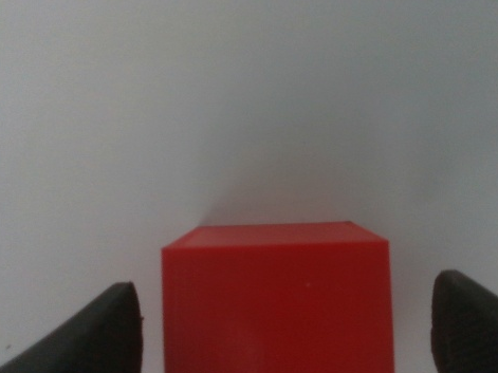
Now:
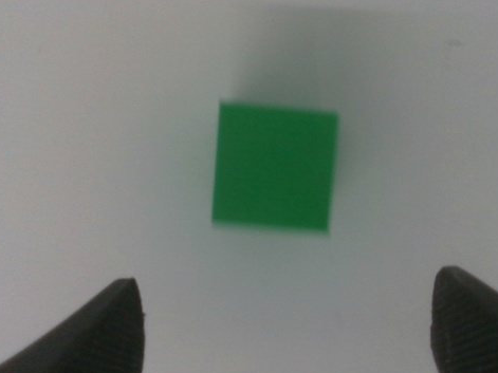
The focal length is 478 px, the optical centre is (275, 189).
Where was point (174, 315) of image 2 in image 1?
out of view
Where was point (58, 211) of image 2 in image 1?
out of view
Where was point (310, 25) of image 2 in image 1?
out of view
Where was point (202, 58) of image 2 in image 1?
out of view
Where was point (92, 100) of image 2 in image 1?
out of view
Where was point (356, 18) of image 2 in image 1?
out of view
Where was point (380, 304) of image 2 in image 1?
out of view
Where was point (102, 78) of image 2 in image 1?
out of view
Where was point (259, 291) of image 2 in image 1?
out of view
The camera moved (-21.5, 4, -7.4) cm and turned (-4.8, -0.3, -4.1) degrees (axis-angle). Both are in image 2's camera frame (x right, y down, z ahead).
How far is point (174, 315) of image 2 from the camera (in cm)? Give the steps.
Same point in image 1: out of view, so can't triangulate
Depth by eye: about 25.5 cm
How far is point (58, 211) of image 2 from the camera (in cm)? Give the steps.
Same point in image 1: out of view, so can't triangulate
Depth by eye: about 25.1 cm
